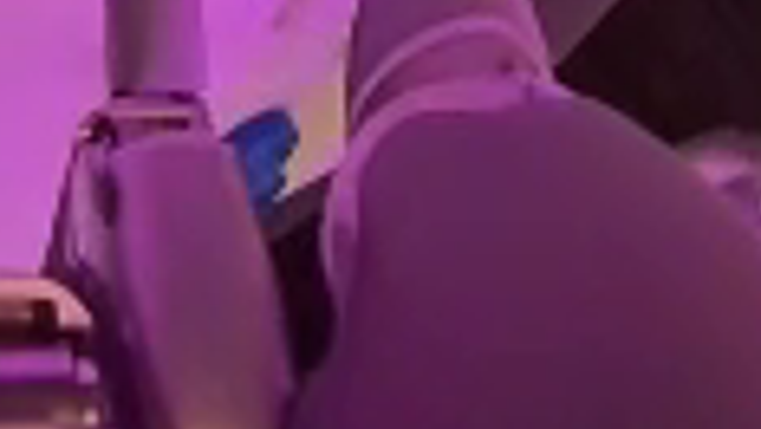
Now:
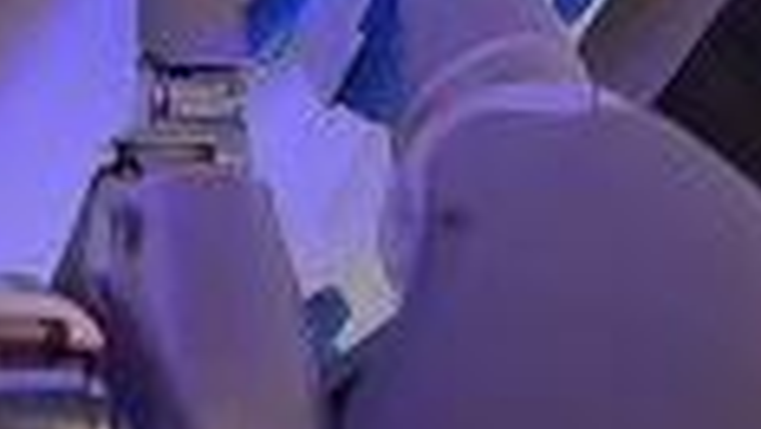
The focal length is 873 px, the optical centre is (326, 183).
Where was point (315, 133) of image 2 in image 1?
out of view
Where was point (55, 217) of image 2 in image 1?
out of view
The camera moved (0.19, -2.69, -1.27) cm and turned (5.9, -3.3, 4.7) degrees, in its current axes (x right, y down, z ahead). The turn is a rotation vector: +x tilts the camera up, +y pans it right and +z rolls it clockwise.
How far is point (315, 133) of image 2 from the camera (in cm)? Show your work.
In image 1: out of view, so can't triangulate
Estimated depth ≈ 25.0 cm
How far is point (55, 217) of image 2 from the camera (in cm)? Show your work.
In image 1: out of view, so can't triangulate
Estimated depth ≈ 18.0 cm
